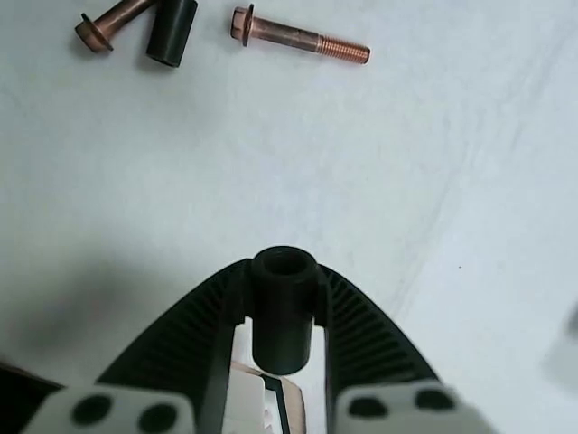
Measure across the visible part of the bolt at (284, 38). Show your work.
Real span ≈ 6.9 cm
Opposite edges: (232, 19), (356, 64)
Span in the image = sqrt((356 - 232)^2 + (64 - 19)^2) = 132 px
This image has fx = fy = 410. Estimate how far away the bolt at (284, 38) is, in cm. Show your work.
Distance = focal length * real span / span in the image = 410 * 6.9 / 132 = 21.4 cm
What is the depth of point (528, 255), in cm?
24.8
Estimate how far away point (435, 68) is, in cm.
22.7
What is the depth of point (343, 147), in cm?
23.2
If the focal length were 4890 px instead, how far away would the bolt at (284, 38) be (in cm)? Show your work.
Distance = focal length * real span / span in the image = 4890 * 6.9 / 132 = 255.6 cm
